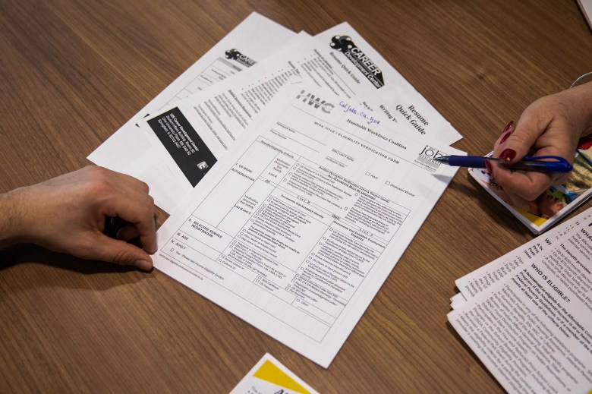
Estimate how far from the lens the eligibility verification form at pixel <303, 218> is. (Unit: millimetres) 674 mm.
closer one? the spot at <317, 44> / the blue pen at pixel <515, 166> The blue pen at pixel <515, 166>.
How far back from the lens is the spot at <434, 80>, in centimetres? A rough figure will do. 78 cm.
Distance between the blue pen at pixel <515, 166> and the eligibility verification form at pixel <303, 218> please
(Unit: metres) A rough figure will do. 0.22 m.
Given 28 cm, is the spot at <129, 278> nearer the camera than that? No.
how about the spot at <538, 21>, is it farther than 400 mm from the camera Yes.
